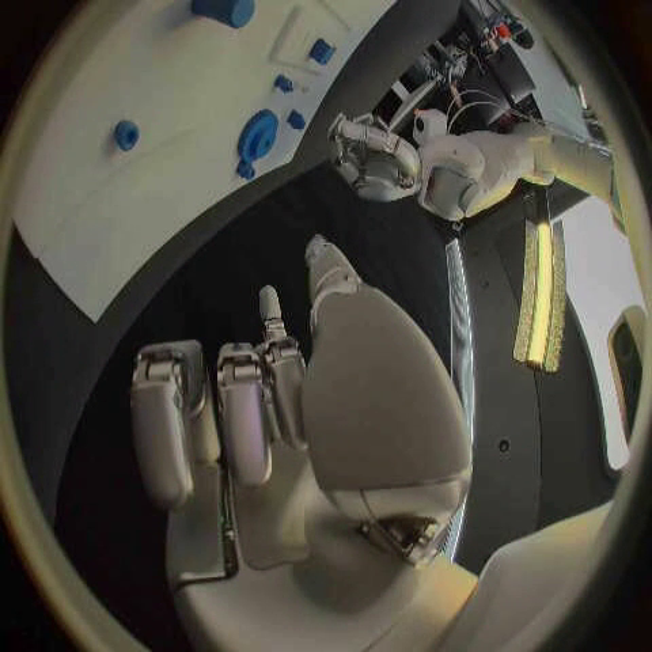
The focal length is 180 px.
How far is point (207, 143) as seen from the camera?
12.6cm

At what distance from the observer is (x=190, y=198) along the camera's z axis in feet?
0.530

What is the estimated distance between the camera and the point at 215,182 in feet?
0.600
